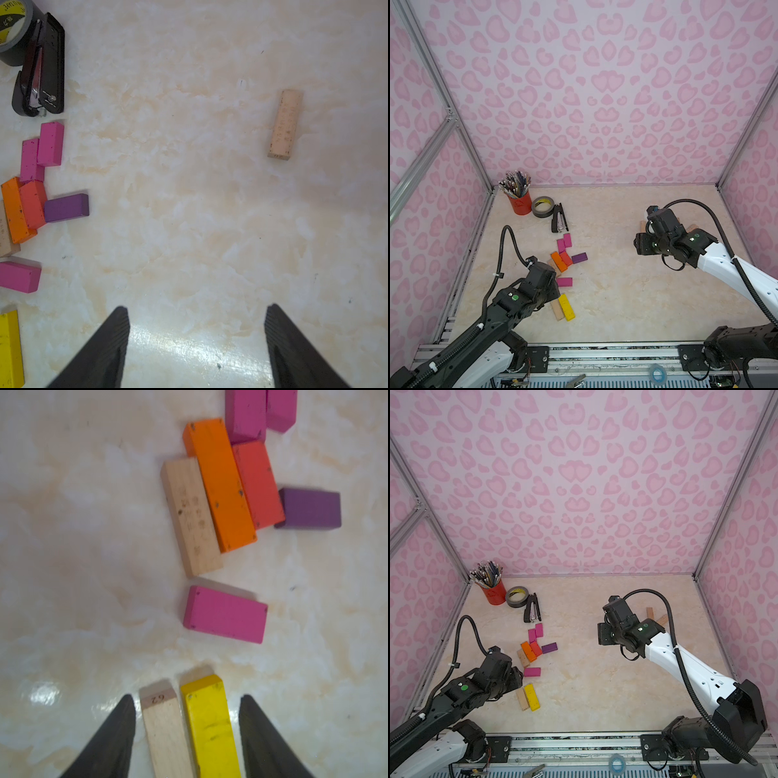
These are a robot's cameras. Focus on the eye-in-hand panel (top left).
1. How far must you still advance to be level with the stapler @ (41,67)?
30.9 cm.
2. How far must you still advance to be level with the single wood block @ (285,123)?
20.4 cm.
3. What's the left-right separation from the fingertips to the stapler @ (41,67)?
Left by 23.2 cm.
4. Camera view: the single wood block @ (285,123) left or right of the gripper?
Right.
